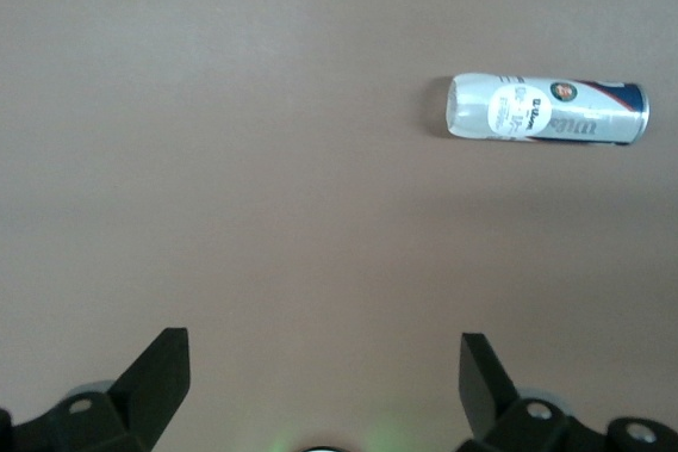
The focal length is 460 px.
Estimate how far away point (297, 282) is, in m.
0.64
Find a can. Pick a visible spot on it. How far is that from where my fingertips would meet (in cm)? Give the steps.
Where the fingertips would meet: at (325, 358), depth ≈ 16.4 cm
Can: at (512, 107), depth ≈ 50.6 cm
Forward = object depth − fingertip depth = 50.6 − 16.4 = 34.2 cm
Right of the fingertips ≈ 18.5 cm
Down from the fingertips ≈ -14.6 cm
Distance = √(forward² + right² + down²) = √(34.2² + 18.5² + (-14.6)²) = 41.5 cm
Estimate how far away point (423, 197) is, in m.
0.61
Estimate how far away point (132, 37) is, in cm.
57.2
